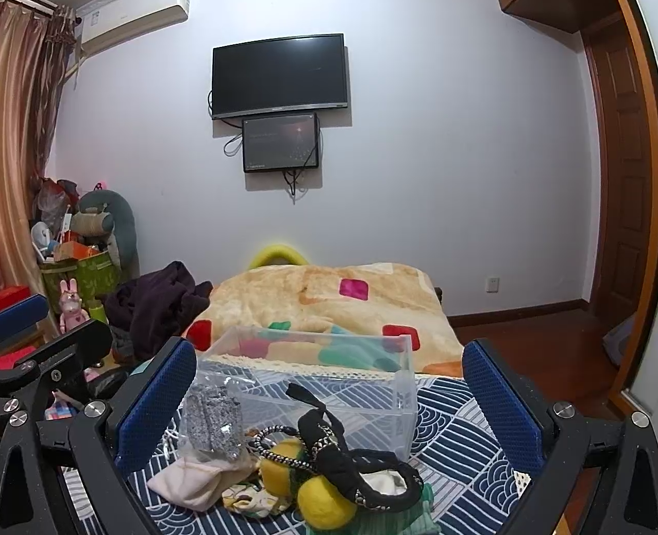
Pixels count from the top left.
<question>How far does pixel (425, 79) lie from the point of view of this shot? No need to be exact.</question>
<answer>around 1.5 meters</answer>
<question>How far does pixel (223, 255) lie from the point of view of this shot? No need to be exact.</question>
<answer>around 1.7 meters</answer>
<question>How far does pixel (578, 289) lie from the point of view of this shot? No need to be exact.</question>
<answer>around 1.8 meters</answer>
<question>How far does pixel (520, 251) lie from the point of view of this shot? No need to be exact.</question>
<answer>around 1.7 meters</answer>
